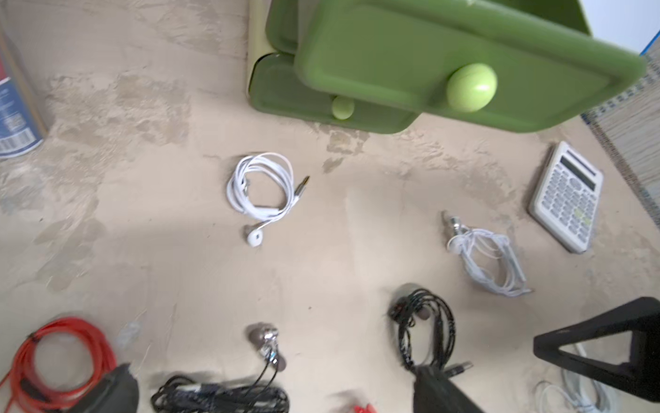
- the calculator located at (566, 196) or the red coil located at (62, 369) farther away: The calculator
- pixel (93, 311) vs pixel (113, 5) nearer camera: Pixel (93, 311)
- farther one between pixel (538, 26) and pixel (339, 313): Pixel (339, 313)
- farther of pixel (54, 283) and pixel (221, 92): Pixel (221, 92)
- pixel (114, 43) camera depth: 305 mm
